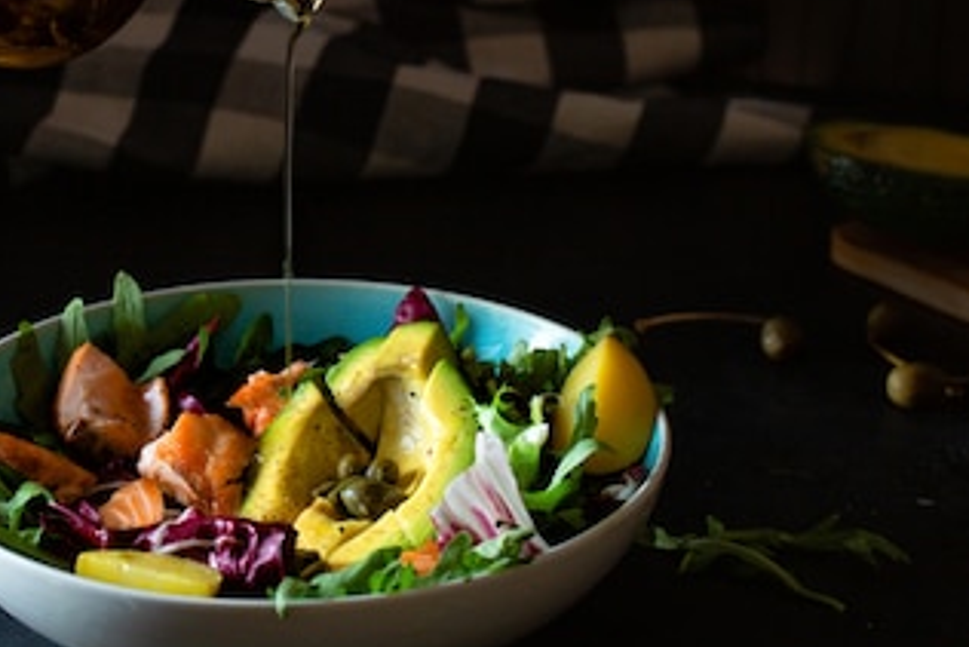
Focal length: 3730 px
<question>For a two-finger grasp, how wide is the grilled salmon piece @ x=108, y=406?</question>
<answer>26mm</answer>
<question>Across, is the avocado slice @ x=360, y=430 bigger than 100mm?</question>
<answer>no</answer>
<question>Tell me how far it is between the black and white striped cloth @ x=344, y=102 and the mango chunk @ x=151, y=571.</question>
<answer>488mm</answer>
